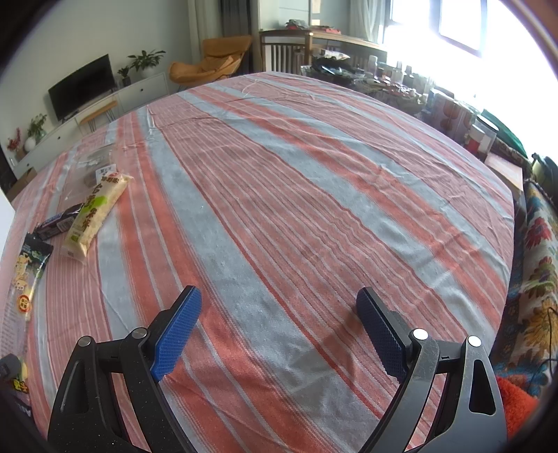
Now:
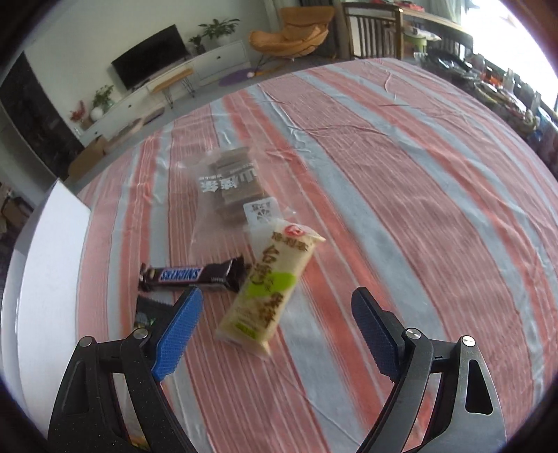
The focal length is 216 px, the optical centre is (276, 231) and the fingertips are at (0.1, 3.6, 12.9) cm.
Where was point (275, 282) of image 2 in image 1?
[94, 203]
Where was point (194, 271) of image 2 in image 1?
[60, 213]
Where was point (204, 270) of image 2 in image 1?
[65, 211]
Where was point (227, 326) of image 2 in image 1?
[67, 241]
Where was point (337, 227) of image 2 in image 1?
[149, 175]
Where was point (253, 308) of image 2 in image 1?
[80, 222]
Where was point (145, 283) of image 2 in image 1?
[35, 232]
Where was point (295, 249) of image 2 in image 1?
[111, 183]
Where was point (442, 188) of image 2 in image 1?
[250, 137]
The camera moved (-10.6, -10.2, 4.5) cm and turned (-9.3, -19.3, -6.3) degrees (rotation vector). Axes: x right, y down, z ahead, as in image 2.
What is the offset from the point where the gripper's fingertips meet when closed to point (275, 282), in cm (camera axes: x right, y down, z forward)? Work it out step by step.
Same point in image 1: (94, 203)
Lens distortion: too large to triangulate
Depth by eye ≈ 13.8 cm
Right of the camera ≈ 0.0 cm
Down from the camera ≈ 3.4 cm
From the fingertips = (right, down, depth) − fingertips = (0.0, 3.4, 13.8) − (0.1, 3.6, 12.9) = (-0.1, -0.2, 0.9) cm
Would closing now pinch that exact spot? maybe
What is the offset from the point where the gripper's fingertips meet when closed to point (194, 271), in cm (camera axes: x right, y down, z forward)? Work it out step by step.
Same point in image 1: (60, 213)
Lens distortion: too large to triangulate
Depth by eye ≈ 15.9 cm
Right of the camera ≈ -6.4 cm
Down from the camera ≈ 3.2 cm
From the fingertips = (right, down, depth) − fingertips = (-6.4, 3.2, 15.9) − (0.1, 3.6, 12.9) = (-6.5, -0.4, 3.0) cm
Would closing now pinch that exact spot? no
